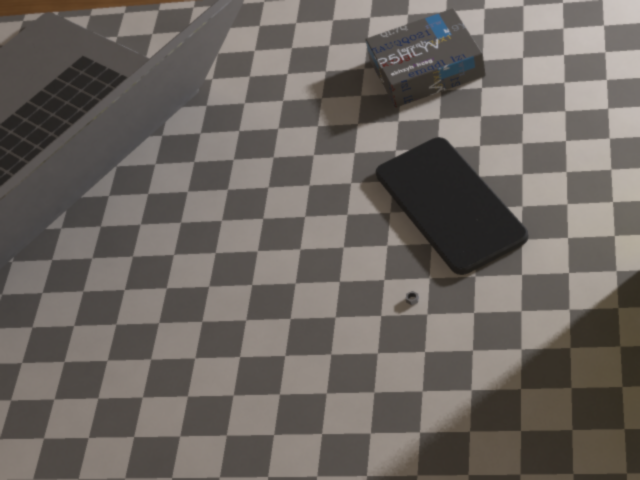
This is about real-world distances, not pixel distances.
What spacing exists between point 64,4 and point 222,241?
5.867 ft

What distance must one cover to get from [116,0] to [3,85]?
1508 mm

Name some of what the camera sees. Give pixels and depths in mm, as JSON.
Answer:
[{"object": "phone", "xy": [451, 205], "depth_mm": 1168}]

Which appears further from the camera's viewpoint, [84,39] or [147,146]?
[84,39]

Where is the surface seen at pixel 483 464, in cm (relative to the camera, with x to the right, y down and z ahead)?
(11.7, 16.1, 100.7)

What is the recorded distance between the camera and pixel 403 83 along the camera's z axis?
125.2 centimetres

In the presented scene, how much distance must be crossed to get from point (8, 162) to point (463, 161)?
42.2cm

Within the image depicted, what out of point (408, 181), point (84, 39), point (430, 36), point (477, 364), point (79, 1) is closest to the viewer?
point (477, 364)

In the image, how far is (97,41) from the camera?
4.572ft

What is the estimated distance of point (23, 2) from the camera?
2.894 m

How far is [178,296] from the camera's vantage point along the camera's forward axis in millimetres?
1166

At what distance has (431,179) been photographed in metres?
1.192

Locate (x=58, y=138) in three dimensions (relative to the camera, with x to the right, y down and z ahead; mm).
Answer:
(-197, -76, 1054)

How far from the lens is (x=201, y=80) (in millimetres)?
1306

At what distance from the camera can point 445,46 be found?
1.271 m

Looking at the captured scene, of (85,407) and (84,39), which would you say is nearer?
(85,407)

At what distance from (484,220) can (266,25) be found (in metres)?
0.357

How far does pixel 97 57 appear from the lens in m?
1.377
